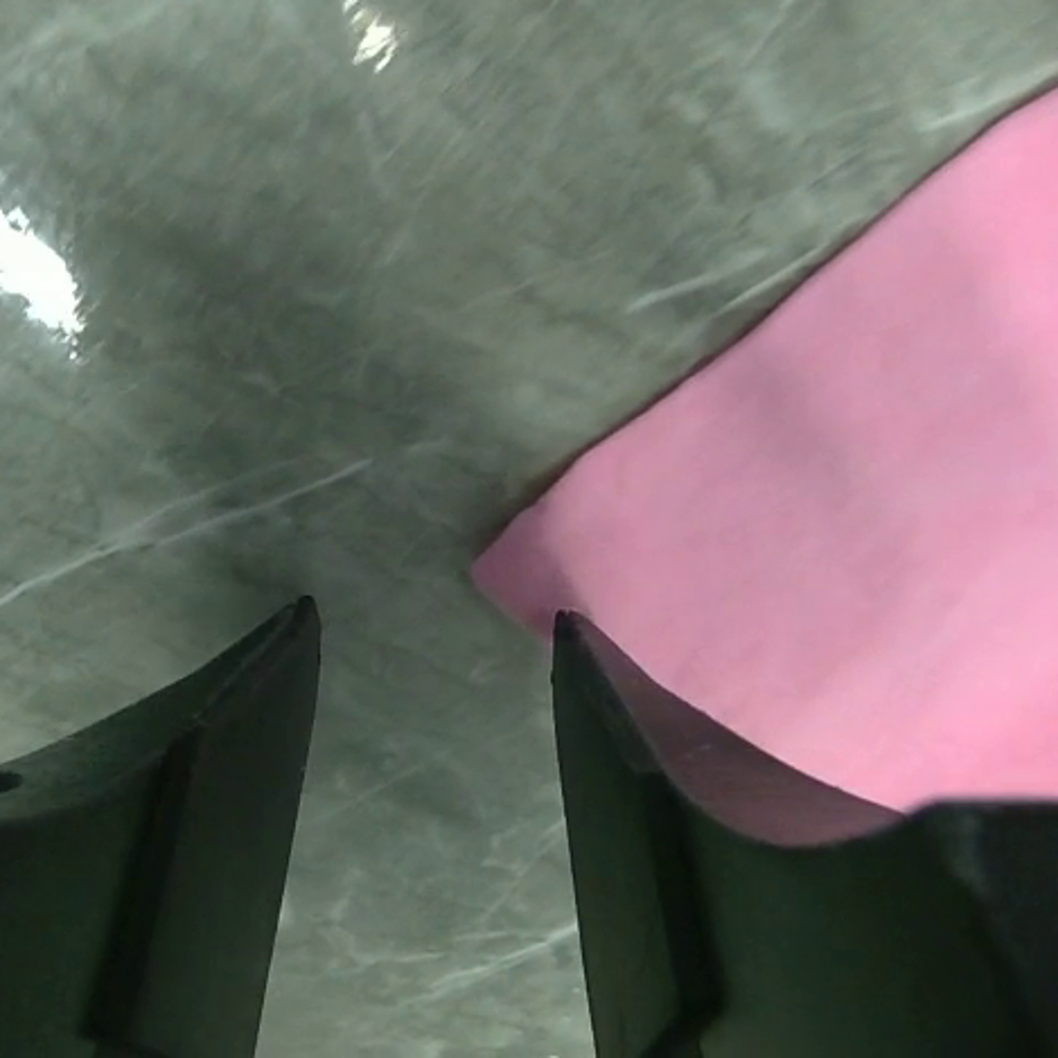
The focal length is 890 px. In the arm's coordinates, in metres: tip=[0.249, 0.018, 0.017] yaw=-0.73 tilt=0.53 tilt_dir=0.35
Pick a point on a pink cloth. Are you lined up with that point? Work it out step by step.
Pink cloth: pixel (894, 538)
Spot straight below the gripper: (422, 602)
Offset right in the image ~ 0.096 m
Offset up in the image ~ 0.004 m
Image right, in the arm's axes = (cos(yaw), sin(yaw)) = (cos(-0.73), sin(-0.73)) = (0.745, -0.667)
Image up, in the arm's axes = (-sin(yaw), cos(yaw)) = (0.667, 0.745)
Move = offset right * image right + offset up * image up = 0.096 * (0.745, -0.667) + 0.004 * (0.667, 0.745) = (0.074, -0.061) m
Goal = tip + move = (0.249, 0.018) + (0.074, -0.061) = (0.323, -0.043) m
Length of the move = sqrt(0.074**2 + (-0.061)**2) = 0.096 m
Lined up (within 0.02 m)? 0.096 >= 0.02, so no
